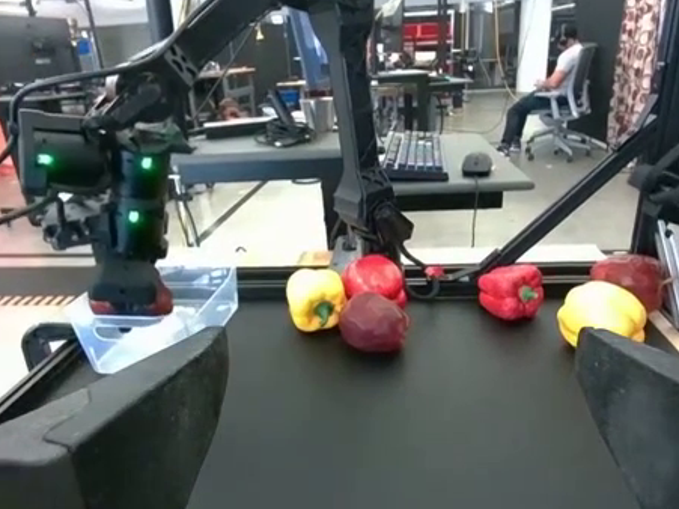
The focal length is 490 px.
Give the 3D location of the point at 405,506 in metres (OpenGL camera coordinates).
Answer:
(0.052, -0.196, -0.372)

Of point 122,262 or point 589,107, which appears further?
point 589,107

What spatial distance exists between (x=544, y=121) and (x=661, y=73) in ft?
16.627

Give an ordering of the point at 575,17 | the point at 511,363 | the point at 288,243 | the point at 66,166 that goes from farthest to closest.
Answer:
the point at 575,17
the point at 288,243
the point at 511,363
the point at 66,166

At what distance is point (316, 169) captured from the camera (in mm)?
1001

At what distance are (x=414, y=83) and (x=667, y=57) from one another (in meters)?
3.400

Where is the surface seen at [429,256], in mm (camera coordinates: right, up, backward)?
(147, -4, -783)

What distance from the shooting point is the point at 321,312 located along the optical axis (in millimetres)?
598

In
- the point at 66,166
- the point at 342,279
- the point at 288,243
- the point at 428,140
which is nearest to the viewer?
the point at 66,166

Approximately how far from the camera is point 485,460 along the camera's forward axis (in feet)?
1.335

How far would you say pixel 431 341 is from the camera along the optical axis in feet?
1.895

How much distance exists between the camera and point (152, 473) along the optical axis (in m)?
0.077

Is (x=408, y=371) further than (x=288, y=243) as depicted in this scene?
No

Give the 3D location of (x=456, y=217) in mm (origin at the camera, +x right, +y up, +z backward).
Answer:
(256, 80, -1052)

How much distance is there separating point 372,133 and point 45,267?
3139 mm

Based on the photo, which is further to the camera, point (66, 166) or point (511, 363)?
point (511, 363)

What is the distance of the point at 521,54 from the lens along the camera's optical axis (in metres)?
5.091

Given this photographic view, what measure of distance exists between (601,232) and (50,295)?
337.6 cm

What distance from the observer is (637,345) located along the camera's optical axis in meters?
0.090

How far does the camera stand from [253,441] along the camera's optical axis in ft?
1.470

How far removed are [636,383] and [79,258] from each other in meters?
3.602

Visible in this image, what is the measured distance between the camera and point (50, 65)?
378.8 cm

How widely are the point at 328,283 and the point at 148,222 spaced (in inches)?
8.59
